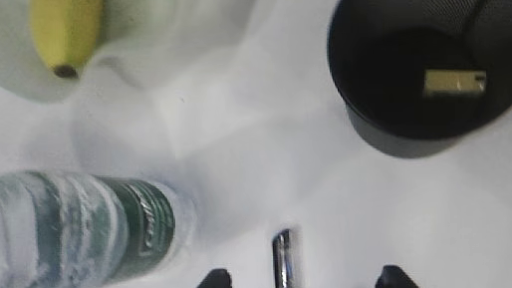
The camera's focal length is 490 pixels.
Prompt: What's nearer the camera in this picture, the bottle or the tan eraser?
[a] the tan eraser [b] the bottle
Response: [b]

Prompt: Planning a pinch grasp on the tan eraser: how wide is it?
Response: 0.5 inches

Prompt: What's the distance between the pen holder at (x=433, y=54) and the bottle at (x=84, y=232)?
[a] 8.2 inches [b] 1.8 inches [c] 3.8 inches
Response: [a]

